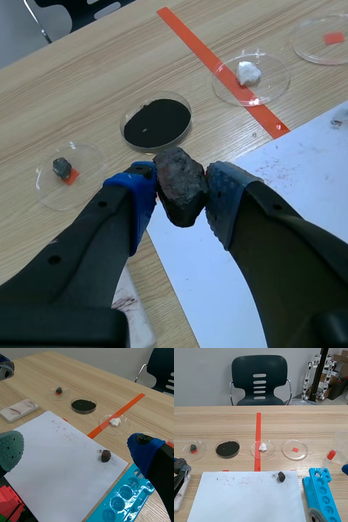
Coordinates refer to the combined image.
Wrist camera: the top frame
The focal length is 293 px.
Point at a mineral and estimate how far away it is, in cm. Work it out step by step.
Pixel: (178, 181)
Opposite edges: (176, 146), (188, 226)
Size in the image = √((188 - 176)² + (226 - 146)²) = 81 px
Actual size ≈ 3.4 cm
Depth = focal length × actual size / size in the image = 293 × 3.4 / 81 = 12.3 cm
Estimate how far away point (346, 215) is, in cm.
24.6
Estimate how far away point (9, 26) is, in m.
0.918
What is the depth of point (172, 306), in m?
0.242
